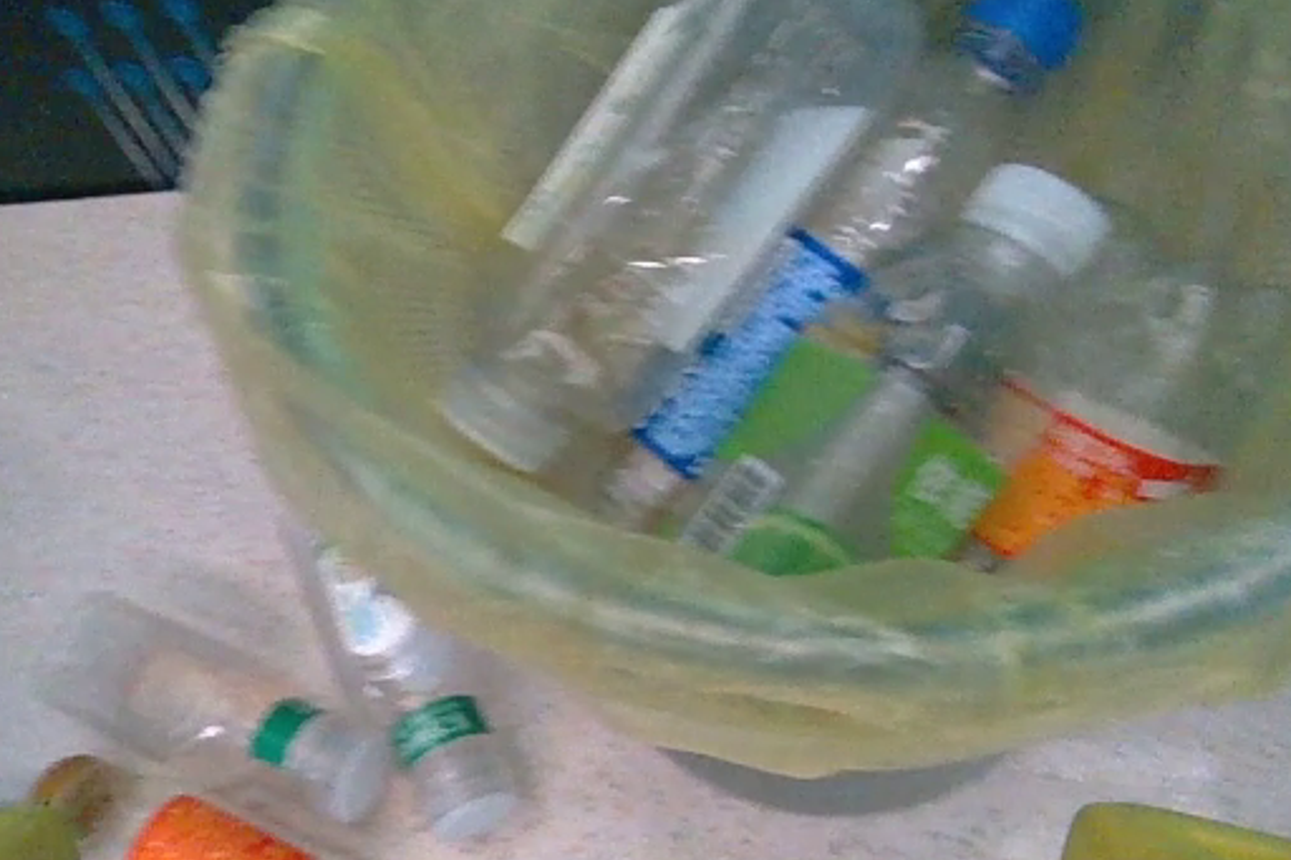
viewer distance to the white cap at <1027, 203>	238 mm
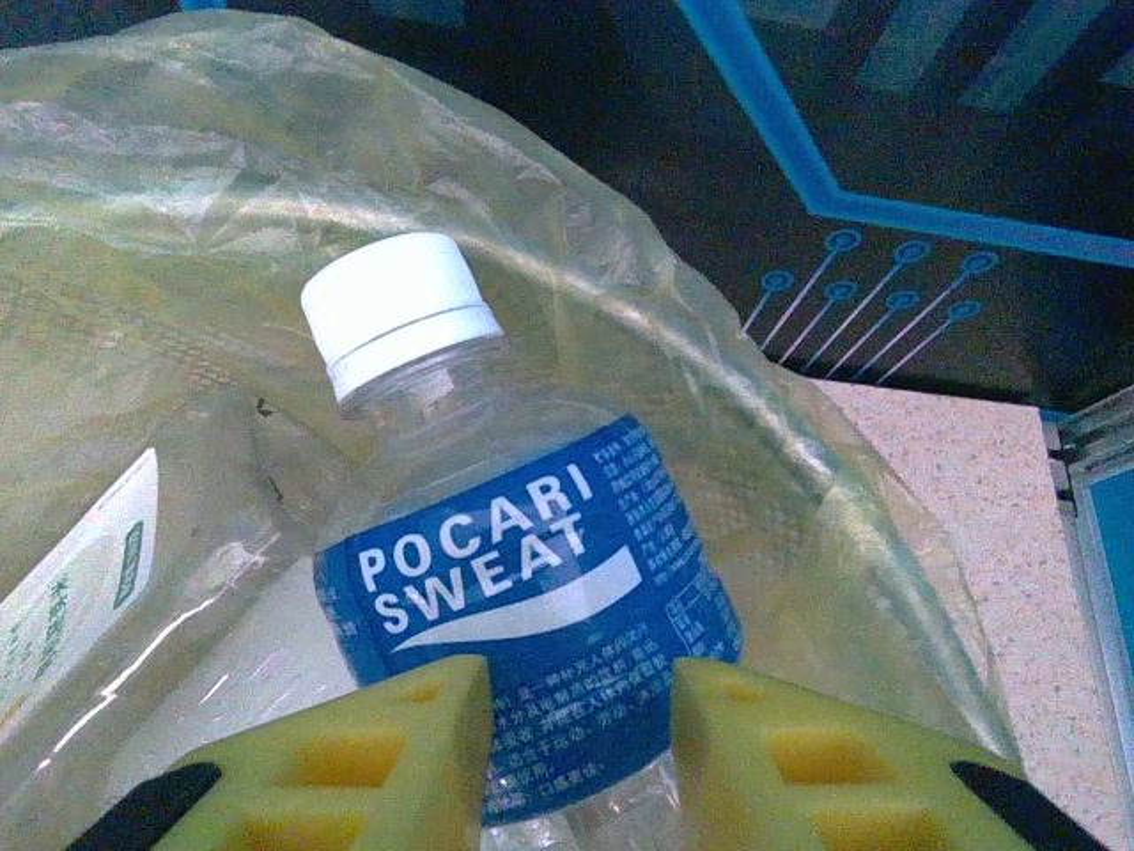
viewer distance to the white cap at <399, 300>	117 mm
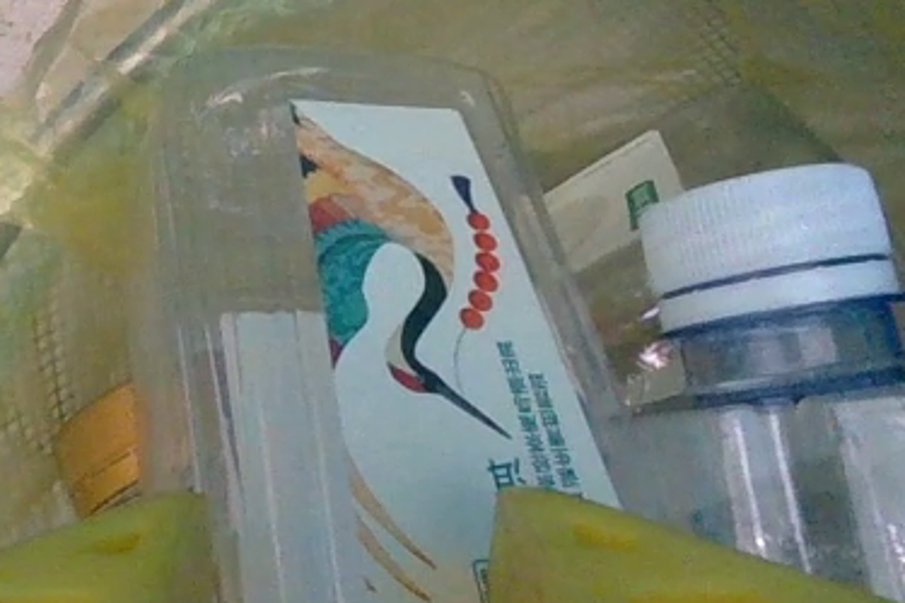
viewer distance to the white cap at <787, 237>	119 mm
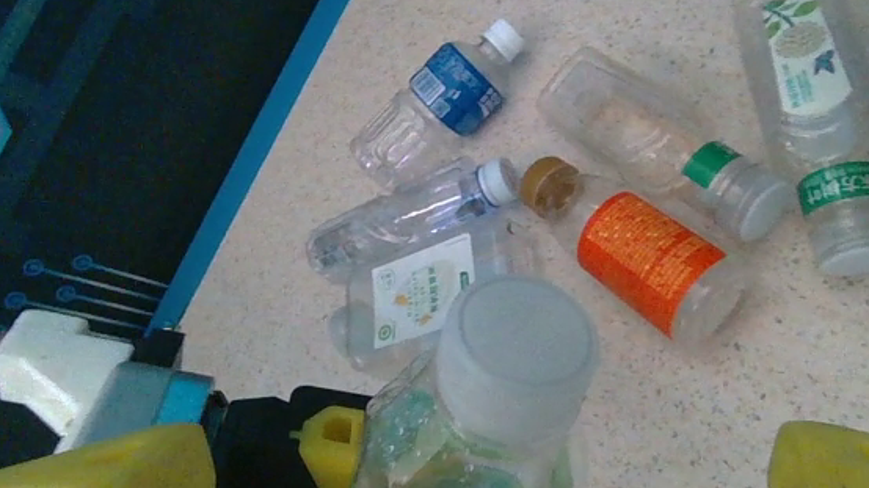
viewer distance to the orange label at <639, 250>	330 mm
